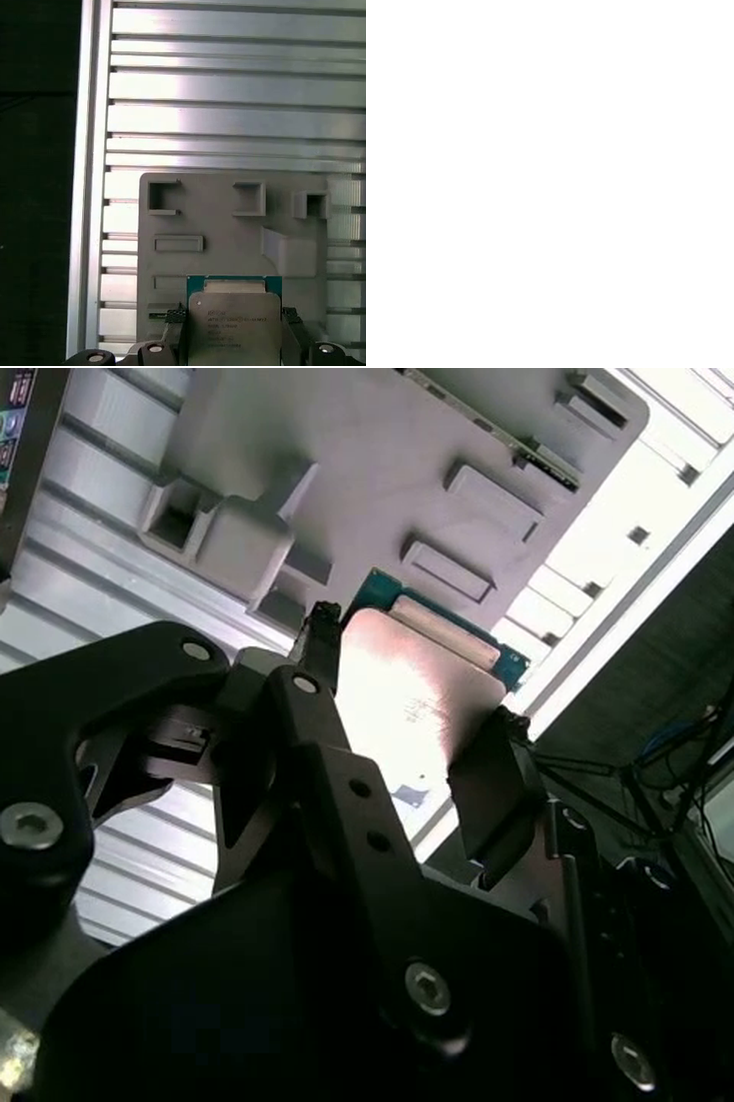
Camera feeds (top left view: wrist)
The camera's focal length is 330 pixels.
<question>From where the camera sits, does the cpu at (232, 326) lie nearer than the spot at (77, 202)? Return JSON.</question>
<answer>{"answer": true}</answer>
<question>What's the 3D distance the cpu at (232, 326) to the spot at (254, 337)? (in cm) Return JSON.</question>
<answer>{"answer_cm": 1.1}</answer>
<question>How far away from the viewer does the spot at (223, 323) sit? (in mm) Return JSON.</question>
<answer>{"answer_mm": 148}</answer>
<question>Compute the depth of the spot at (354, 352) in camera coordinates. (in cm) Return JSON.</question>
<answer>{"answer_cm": 36.4}</answer>
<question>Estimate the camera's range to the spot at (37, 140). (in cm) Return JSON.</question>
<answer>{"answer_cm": 128.8}</answer>
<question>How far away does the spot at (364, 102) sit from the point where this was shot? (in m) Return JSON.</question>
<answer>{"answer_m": 0.380}</answer>
